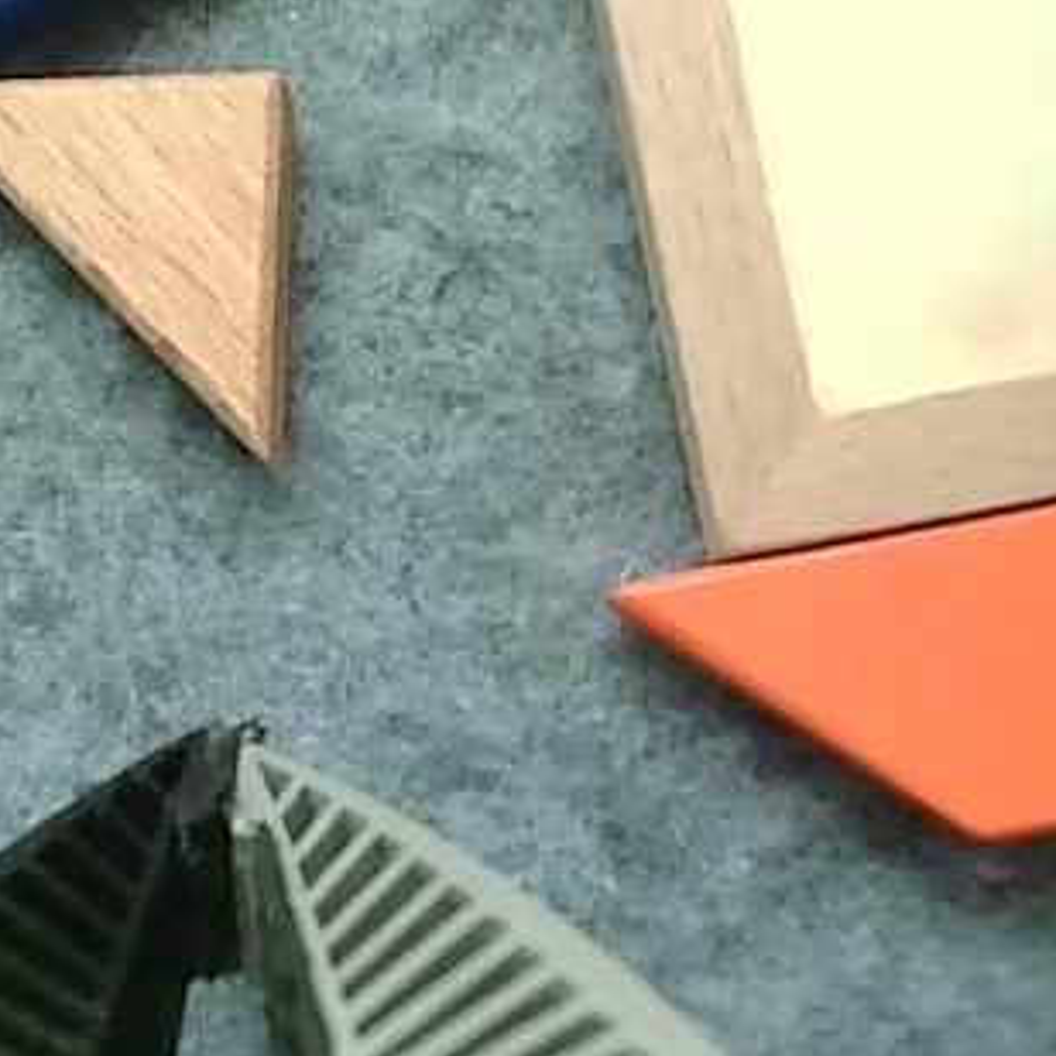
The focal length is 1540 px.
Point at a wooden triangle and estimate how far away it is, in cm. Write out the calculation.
Pixel: (149, 176)
Edges: (89, 279), (286, 89)
Apparent span = √((286 − 89)² + (279 − 89)²) = 274 px
Actual span ≈ 2.4 cm
Depth = focal length × actual span ÷ apparent span = 1540 × 2.4 ÷ 274 = 13.5 cm
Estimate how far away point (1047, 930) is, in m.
0.13
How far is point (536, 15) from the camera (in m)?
0.14
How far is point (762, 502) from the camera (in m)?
0.12
